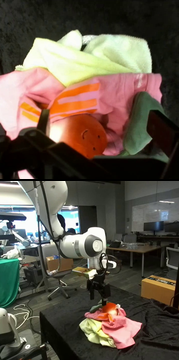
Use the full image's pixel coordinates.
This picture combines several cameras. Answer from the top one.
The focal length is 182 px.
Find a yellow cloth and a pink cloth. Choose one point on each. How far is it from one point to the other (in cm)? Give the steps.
Yellow cloth: pixel (77, 62), depth ≈ 23.4 cm
Pink cloth: pixel (121, 87), depth ≈ 22.8 cm
Gap in the image plane ≈ 6.4 cm
Depth gap = 23.4 - 22.8 = 0.6 cm
Straight-line distance = √(gap in the image plane² + depth gap²) = √(6.4² + 0.6²) = 6.4 cm
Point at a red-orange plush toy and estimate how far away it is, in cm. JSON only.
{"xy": [79, 134], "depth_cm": 20.3}
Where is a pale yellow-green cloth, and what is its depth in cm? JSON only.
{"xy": [121, 50], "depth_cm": 26.1}
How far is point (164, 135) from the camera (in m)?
0.14
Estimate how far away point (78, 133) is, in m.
0.20
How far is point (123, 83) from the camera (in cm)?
22.8
